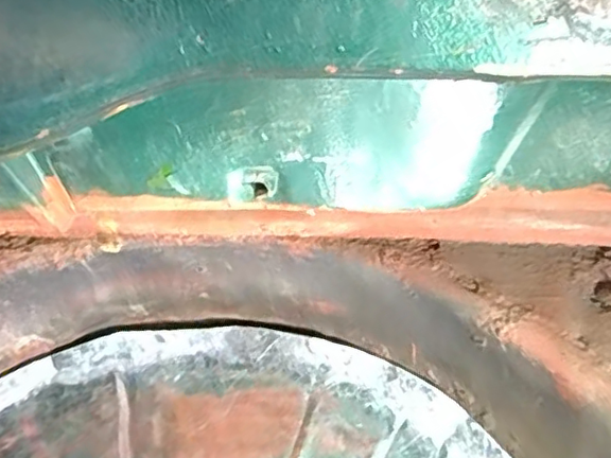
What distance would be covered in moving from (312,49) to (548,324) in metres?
0.27

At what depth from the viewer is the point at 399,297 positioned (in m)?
0.44

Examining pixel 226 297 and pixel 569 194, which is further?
pixel 226 297

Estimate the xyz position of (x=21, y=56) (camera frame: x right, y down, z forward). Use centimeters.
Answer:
(-8.7, -5.3, 19.9)

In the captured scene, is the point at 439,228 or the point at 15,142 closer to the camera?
the point at 15,142

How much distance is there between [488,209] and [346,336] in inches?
6.10

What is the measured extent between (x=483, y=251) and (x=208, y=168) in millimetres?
193

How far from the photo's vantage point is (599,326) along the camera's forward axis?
38.9 cm

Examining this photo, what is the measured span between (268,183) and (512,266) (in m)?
0.17

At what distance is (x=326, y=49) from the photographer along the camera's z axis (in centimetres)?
20.2

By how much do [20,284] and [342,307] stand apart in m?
0.22

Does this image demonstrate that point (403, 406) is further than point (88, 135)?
Yes

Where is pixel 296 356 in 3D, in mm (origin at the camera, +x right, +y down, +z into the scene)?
(-6, 96, 496)

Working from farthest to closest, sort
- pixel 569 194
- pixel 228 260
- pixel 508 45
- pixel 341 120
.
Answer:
pixel 228 260
pixel 569 194
pixel 341 120
pixel 508 45

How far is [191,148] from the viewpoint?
33.9 centimetres

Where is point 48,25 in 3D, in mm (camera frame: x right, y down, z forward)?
(-77, -61, 195)

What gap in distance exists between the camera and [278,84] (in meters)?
0.29

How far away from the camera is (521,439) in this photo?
0.45 meters

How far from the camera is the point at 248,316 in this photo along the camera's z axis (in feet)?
1.69

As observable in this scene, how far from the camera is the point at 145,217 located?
0.42 meters

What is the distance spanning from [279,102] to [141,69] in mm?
109

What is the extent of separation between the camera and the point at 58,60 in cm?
20.1

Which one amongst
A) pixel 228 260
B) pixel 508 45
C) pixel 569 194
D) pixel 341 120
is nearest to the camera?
pixel 508 45
